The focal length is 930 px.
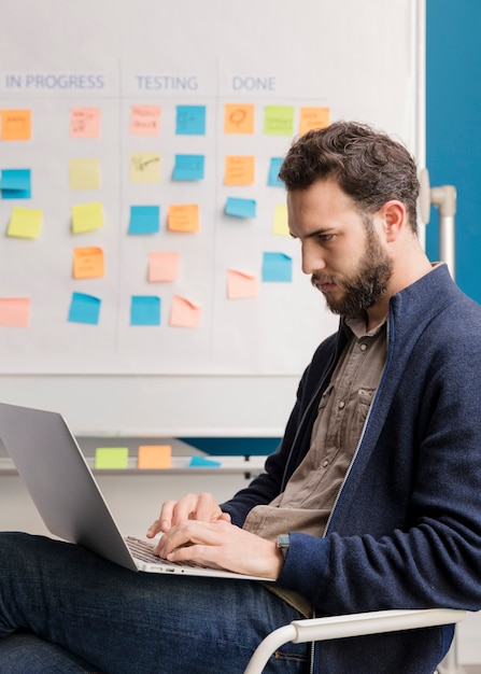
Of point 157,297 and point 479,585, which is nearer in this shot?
point 479,585

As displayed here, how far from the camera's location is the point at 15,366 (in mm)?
2281

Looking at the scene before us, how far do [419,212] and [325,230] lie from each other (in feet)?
3.01

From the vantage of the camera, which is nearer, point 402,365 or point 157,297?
point 402,365

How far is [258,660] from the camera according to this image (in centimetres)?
108

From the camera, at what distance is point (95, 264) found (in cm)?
229

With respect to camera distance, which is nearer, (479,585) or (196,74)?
(479,585)

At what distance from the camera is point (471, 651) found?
2.60m

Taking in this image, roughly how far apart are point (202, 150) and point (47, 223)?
425 millimetres

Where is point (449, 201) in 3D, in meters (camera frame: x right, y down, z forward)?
(0.50, -0.32, 2.22)

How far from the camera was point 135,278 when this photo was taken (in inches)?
90.5

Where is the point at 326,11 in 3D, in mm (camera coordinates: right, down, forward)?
(214, -810, 2307)

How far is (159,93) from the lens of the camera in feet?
7.55

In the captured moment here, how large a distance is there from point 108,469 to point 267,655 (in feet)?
4.35

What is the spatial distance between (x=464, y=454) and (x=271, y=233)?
4.10 feet

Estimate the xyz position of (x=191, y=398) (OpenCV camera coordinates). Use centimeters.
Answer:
(-12, 15, 230)

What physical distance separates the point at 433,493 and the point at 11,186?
1499 mm

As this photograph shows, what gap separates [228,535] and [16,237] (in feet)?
4.30

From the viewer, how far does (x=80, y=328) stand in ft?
7.51

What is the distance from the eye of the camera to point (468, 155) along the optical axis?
2508mm

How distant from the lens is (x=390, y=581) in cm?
115
